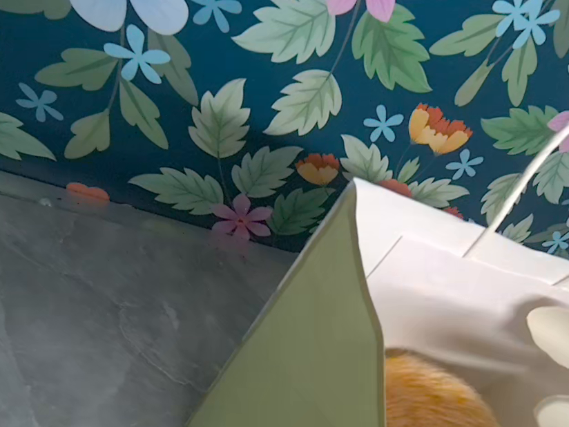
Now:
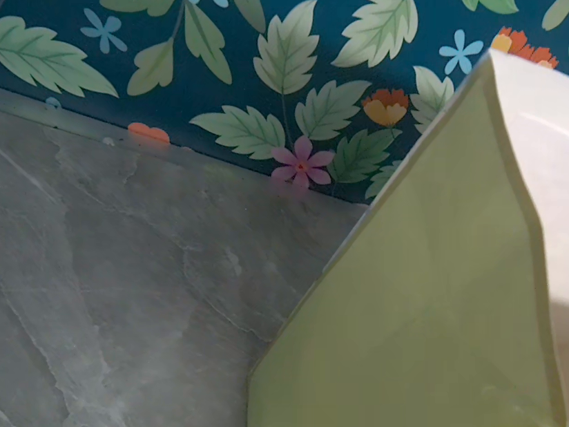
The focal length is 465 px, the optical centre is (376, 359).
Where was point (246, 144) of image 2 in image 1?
[185, 201]
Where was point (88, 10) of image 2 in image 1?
[23, 84]
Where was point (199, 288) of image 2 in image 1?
[135, 343]
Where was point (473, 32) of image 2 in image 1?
[393, 106]
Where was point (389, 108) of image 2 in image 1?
[321, 170]
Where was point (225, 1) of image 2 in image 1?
[158, 79]
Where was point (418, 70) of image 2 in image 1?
[345, 138]
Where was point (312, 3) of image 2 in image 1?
[241, 81]
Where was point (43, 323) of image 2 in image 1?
out of view
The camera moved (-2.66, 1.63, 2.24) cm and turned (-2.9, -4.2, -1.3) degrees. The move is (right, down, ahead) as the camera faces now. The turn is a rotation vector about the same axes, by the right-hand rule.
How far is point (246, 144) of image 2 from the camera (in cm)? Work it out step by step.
In image 1: (185, 201)
Lens distortion: small, but non-square pixels can throw off triangulation
Depth by eye: about 41.6 cm
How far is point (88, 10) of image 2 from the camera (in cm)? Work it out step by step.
In image 1: (23, 84)
Lens distortion: small, but non-square pixels can throw off triangulation
Depth by eye: about 31.2 cm
